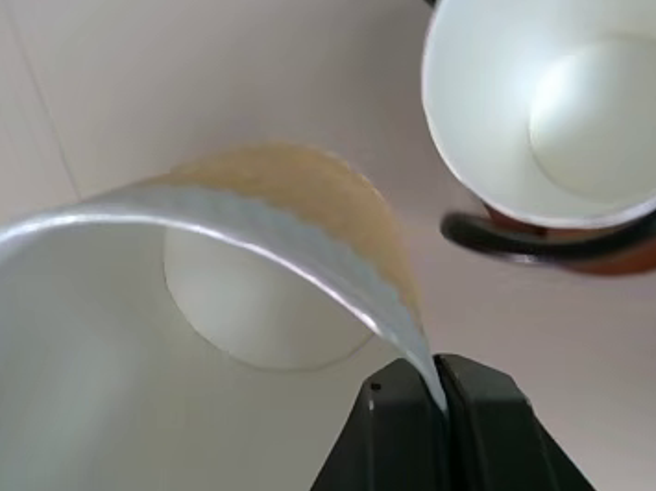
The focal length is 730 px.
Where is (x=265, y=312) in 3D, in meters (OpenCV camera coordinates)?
(-0.015, 0.017, 0.181)

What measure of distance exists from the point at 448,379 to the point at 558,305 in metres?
0.218

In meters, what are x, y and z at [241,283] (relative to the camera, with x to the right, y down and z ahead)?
(-0.021, 0.009, 0.179)

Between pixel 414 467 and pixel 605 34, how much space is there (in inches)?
7.72

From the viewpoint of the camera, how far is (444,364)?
86 millimetres

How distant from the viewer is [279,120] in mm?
341

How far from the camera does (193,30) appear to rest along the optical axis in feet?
1.192

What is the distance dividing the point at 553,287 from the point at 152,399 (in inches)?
7.15

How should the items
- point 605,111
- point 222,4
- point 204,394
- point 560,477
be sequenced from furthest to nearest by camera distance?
point 222,4
point 605,111
point 204,394
point 560,477

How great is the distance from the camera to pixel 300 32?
334 millimetres

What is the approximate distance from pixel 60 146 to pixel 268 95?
0.442ft

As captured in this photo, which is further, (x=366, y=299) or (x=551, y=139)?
(x=551, y=139)

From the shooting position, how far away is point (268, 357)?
18.4cm

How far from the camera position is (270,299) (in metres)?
0.180

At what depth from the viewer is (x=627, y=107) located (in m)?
0.223

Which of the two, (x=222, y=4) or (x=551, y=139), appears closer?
(x=551, y=139)

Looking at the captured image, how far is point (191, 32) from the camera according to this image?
364 mm

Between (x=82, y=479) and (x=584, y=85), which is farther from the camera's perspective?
(x=584, y=85)

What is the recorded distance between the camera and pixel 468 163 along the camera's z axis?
0.694 ft

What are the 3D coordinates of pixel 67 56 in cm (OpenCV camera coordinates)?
(-13.8, -10.0, 40.1)

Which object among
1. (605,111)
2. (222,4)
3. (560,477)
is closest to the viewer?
(560,477)

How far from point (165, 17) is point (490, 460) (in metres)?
0.344

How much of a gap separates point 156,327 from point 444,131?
9.7 centimetres
